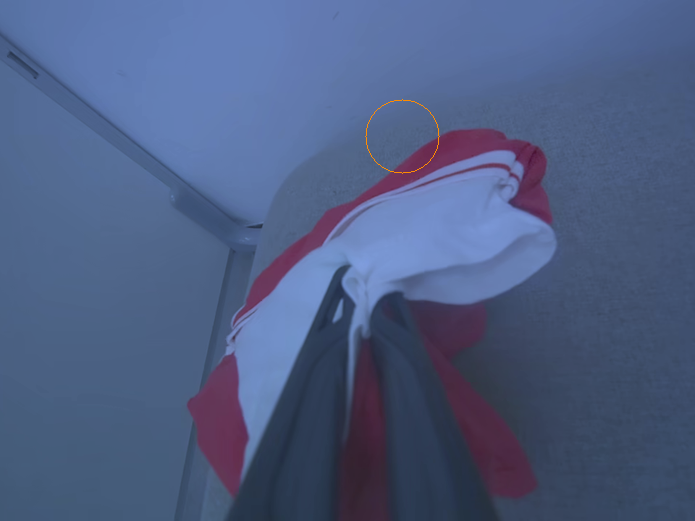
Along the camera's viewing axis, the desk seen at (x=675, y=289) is 0.166 metres out.
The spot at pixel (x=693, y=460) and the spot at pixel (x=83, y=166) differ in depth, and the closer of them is the spot at pixel (x=693, y=460).
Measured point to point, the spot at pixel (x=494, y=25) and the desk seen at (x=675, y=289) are 0.332 metres apart.
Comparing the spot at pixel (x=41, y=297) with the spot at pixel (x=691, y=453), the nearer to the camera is the spot at pixel (x=691, y=453).
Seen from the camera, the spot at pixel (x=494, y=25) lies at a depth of 0.358 metres.
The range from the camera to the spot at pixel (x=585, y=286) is 0.188 metres.
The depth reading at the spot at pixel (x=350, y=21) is 0.380 metres.
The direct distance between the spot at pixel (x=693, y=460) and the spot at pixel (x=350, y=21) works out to 0.452 metres.
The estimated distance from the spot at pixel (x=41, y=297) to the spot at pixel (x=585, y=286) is 0.580 metres.
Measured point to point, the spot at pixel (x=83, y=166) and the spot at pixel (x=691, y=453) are 0.680 metres apart.
